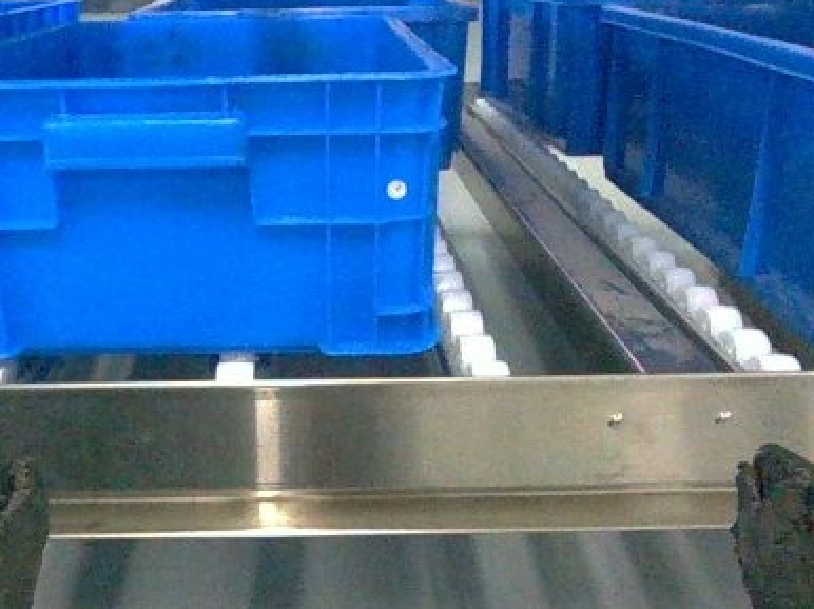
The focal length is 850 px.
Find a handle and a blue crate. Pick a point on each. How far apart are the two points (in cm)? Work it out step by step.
Handle: pixel (79, 140), depth ≈ 42.6 cm
Blue crate: pixel (190, 182), depth ≈ 44.7 cm
Difference in the image plane ≈ 5.7 cm
Depth difference = 44.7 - 42.6 = 2.1 cm
Distance = √(difference in the image plane² + depth difference²) = √(5.7² + 2.1²) = 6.1 cm
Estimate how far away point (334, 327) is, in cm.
48.6
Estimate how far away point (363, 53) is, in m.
0.829
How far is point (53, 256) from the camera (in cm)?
46.9
